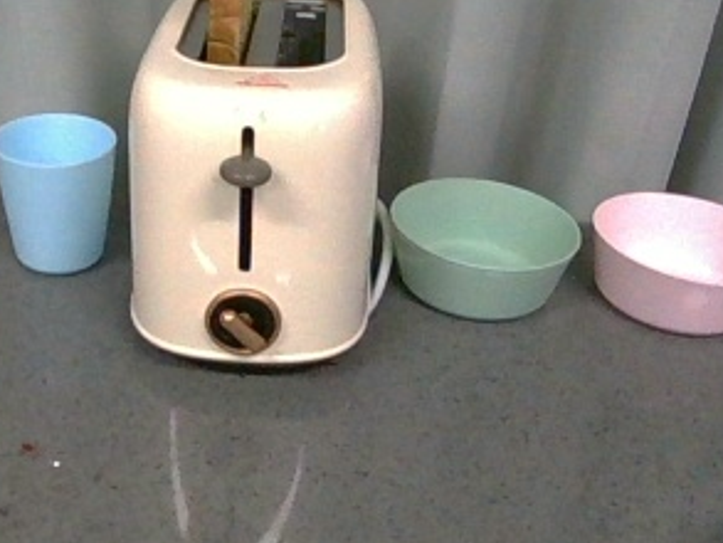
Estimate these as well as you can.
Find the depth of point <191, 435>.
Roughly 0.507 metres.
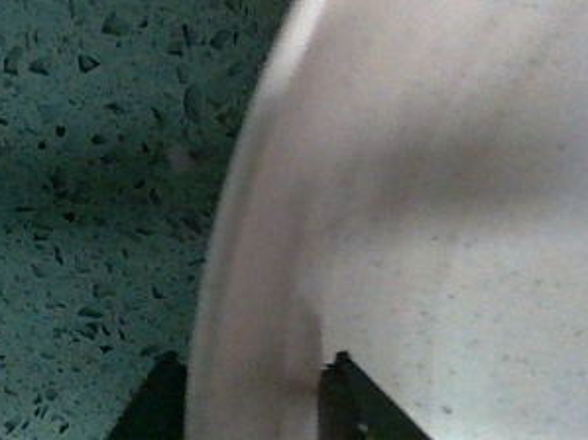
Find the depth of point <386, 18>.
Roughly 0.095 metres.
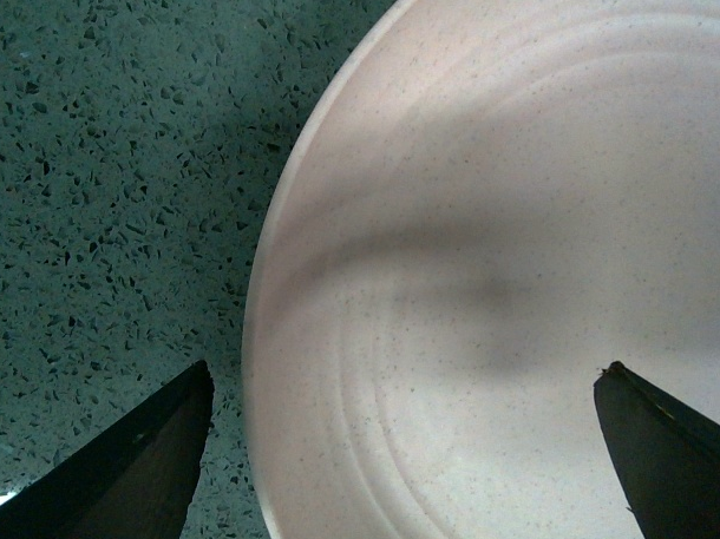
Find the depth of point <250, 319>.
Roughly 0.096 metres.
